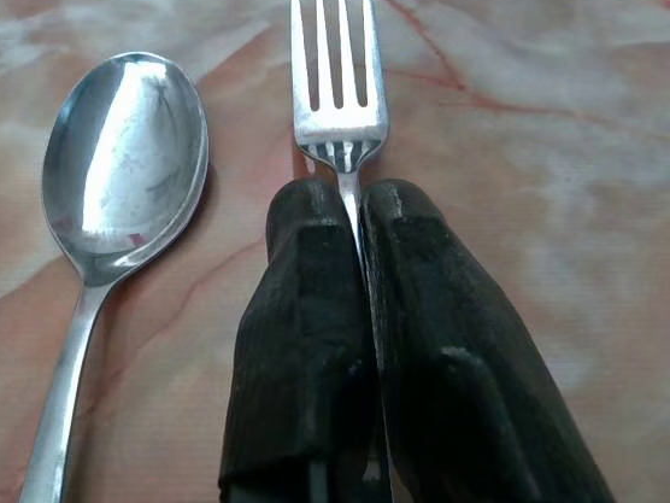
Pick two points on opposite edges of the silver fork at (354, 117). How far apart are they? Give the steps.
Actual span ≈ 2.6 cm
Edges: (295, 120), (387, 116)
Apparent span = sqrt((387 - 295)^2 + (120 - 116)^2) = 92 px
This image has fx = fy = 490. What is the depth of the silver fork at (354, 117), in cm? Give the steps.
Distance from the camera = focal length * actual span / apparent span = 490 * 2.6 / 92 = 13.8 cm
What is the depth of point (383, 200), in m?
0.094
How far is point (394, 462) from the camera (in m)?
0.075
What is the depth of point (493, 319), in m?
0.063
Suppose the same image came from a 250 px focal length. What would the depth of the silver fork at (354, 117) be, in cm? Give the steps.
Distance from the camera = focal length * actual span / apparent span = 250 * 2.6 / 92 = 7.1 cm
